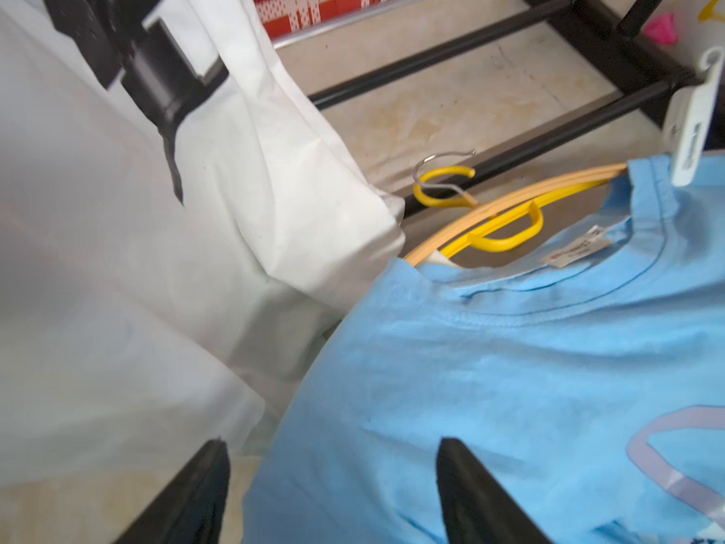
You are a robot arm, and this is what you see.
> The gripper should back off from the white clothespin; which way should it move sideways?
Left.
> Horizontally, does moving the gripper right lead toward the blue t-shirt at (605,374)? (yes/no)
Yes.
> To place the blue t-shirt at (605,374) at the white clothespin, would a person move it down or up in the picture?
Up.
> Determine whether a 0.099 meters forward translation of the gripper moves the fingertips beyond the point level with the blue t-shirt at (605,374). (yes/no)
Yes.
